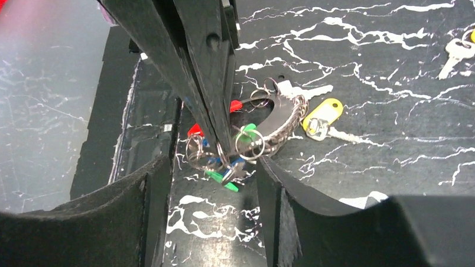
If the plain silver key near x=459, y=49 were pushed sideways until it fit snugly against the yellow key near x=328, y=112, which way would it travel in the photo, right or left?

left

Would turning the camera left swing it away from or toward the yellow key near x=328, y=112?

away from

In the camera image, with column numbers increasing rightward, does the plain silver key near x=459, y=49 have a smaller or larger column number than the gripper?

larger

